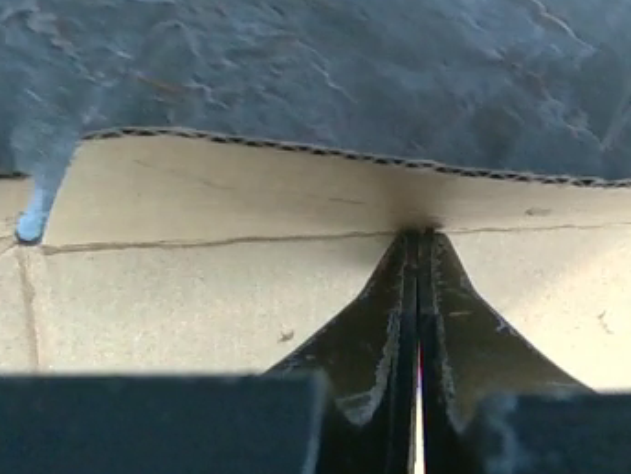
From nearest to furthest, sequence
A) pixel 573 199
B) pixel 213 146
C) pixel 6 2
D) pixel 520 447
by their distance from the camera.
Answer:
pixel 520 447 → pixel 6 2 → pixel 213 146 → pixel 573 199

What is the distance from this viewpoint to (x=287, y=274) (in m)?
0.15

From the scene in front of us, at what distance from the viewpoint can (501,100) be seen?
14.9cm

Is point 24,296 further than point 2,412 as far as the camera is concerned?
Yes

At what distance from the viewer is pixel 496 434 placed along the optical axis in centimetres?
3.4

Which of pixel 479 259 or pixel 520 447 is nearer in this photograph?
pixel 520 447

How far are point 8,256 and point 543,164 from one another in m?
0.11

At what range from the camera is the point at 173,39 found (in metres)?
0.12

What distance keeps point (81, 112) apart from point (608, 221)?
0.392ft

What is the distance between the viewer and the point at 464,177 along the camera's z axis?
0.498ft

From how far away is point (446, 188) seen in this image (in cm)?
15.0

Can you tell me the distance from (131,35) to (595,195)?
0.354 feet

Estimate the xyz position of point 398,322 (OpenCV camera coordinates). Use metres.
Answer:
(0.012, 0.012, 0.099)

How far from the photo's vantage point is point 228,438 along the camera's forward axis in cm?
3.4

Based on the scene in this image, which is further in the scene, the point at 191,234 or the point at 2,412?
the point at 191,234

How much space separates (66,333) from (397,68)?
3.11 inches

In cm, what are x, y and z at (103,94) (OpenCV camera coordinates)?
(-3.4, -2.3, 12.0)

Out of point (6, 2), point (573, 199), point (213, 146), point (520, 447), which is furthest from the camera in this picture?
point (573, 199)

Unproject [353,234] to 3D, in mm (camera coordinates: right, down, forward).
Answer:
(8, -1, 150)

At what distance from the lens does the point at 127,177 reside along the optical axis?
12.9 cm

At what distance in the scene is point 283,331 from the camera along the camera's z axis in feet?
0.52

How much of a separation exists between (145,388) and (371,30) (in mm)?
104

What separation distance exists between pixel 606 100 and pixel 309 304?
8.3 cm
